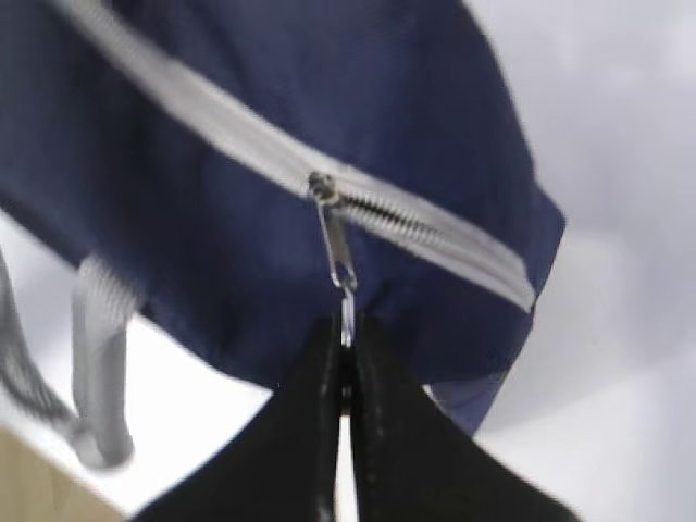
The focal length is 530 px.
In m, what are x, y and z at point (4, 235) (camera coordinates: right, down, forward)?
(-0.274, -0.004, 0.426)

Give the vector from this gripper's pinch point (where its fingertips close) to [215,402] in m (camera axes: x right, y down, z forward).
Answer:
(-0.083, 0.076, 0.215)

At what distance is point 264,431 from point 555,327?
0.259 m

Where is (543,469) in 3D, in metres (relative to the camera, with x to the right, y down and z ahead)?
(0.099, 0.118, 0.277)

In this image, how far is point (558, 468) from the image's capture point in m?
0.276

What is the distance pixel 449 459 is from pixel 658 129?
0.323 meters

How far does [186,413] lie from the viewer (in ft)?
1.113

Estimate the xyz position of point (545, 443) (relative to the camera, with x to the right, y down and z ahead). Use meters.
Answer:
(0.102, 0.106, 0.281)

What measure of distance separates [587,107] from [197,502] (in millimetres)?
348

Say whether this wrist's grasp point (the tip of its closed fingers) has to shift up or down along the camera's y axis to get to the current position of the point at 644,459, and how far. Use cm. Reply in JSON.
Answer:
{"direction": "down", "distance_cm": 8.3}

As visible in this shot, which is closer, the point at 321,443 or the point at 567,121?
the point at 321,443

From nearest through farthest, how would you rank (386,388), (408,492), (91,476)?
1. (408,492)
2. (386,388)
3. (91,476)

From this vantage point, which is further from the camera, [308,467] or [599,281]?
[599,281]

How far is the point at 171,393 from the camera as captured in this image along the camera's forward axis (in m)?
0.346

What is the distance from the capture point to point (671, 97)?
1.080 feet

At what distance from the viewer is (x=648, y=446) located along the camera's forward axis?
0.268 metres

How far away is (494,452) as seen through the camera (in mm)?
286

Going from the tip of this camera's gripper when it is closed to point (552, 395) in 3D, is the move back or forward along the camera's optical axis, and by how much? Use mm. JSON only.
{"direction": "forward", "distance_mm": 167}

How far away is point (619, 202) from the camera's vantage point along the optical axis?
31.5 cm

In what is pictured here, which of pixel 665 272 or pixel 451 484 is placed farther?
pixel 665 272

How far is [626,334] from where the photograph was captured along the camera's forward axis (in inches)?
11.39

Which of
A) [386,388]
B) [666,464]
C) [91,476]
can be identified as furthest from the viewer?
[91,476]

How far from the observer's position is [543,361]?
0.295 metres

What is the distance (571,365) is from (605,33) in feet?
0.724

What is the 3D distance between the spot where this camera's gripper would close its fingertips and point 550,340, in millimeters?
212

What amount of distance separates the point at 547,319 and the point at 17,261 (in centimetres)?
38.5

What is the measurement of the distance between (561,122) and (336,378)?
301 millimetres
